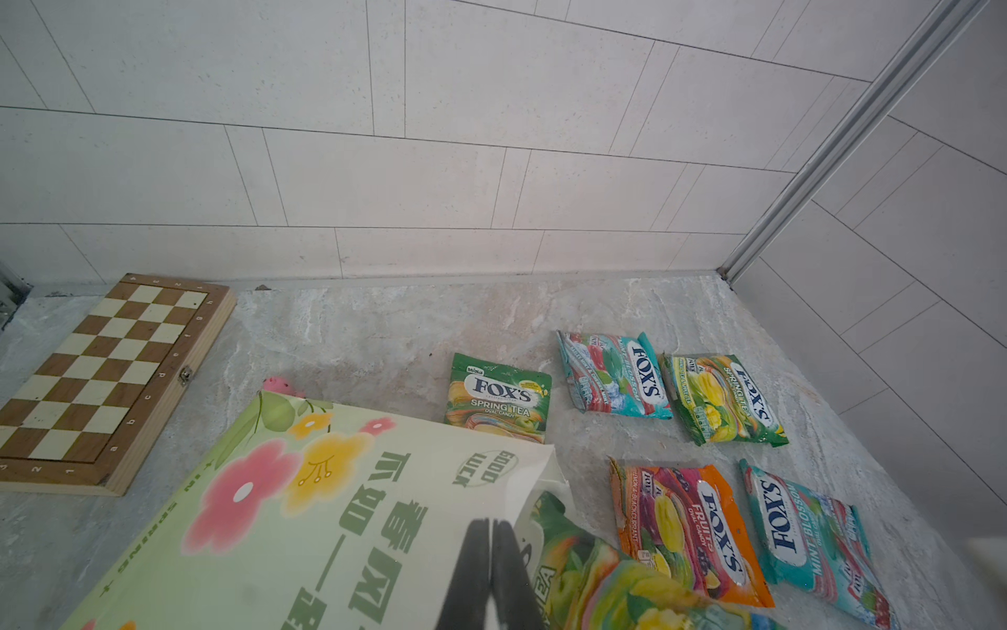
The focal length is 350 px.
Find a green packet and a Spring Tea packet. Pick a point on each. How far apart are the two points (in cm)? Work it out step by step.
Green packet: pixel (498, 397), depth ≈ 44.8 cm
Spring Tea packet: pixel (718, 401), depth ≈ 48.4 cm
Difference across the image ≈ 30.7 cm
Depth difference = 48.4 - 44.8 = 3.6 cm
Straight-line distance = √(difference across the image² + depth difference²) = √(30.7² + 3.6²) = 30.9 cm
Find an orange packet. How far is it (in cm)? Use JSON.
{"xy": [679, 523], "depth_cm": 37.5}
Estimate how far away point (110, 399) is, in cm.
35.0
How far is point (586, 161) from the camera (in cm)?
52.5
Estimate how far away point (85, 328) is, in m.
0.390
